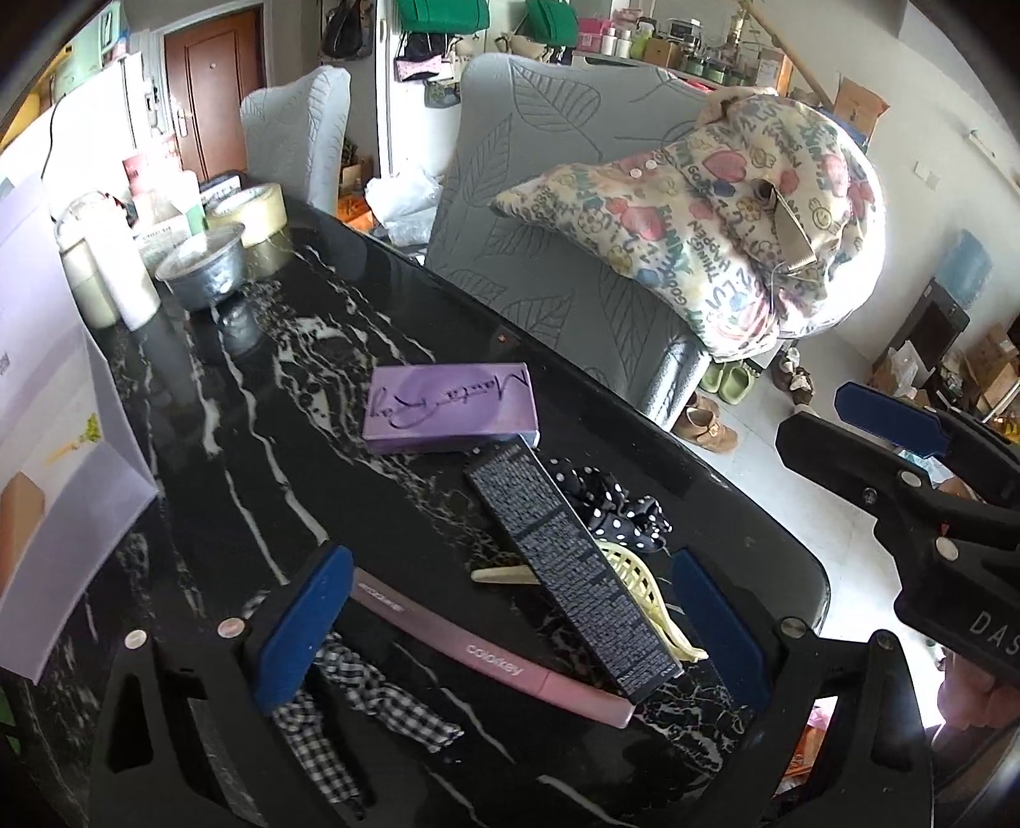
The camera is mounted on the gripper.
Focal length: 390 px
Figure out whether the checked cloth or the pink colorkey tube is nearer the camera.
The checked cloth

Please tell me how long the purple box at (447, 408) is.
9.0 centimetres

The black marble bench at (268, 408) or the long black box at (568, 567), farther from camera?
The black marble bench

I need to know which of the polka-dot scrunchie and the purple box at (447, 408) is farther from the camera.
The purple box

